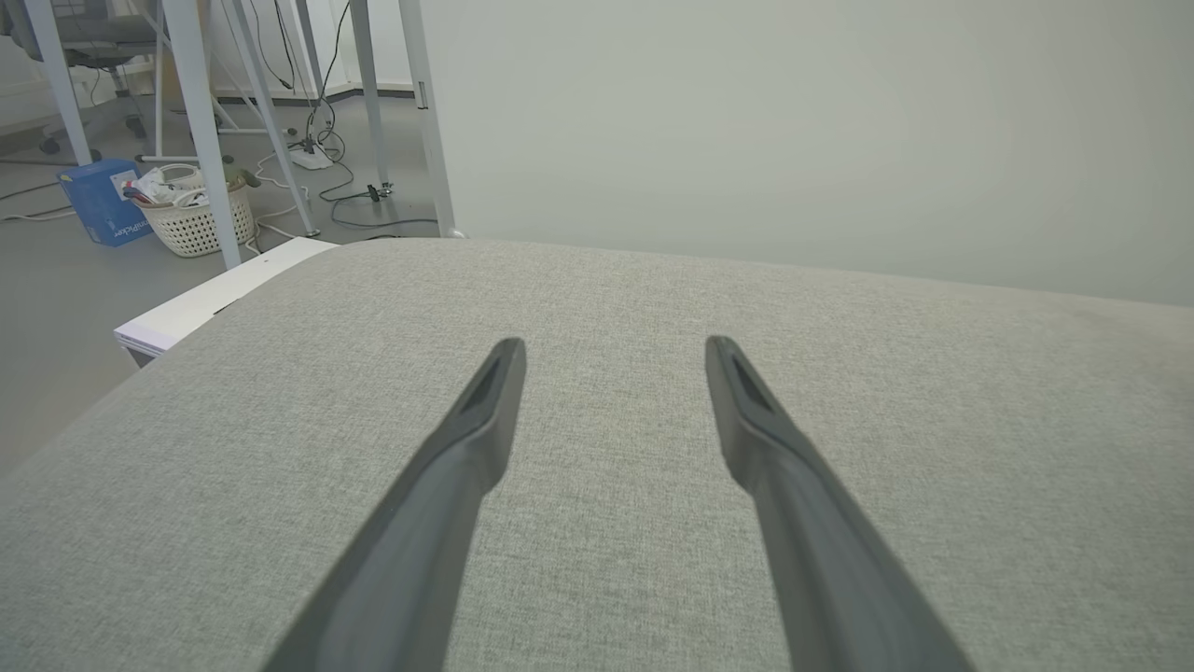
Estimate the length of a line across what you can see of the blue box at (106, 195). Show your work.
True span ≈ 21.0 cm
Opposite edges: (94, 162), (124, 242)
Span in pixels = √((124 - 94)² + (242 - 162)²) = 85 px
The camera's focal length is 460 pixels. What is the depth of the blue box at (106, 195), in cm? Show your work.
Distance = focal length × true span / span in pixels = 460 × 21.0 / 85 = 113.6 cm
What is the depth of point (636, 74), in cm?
53.8
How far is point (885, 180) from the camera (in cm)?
54.9
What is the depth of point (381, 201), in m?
1.483
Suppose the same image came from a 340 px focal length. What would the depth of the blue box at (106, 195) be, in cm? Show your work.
Distance = focal length × true span / span in pixels = 340 × 21.0 / 85 = 84.0 cm
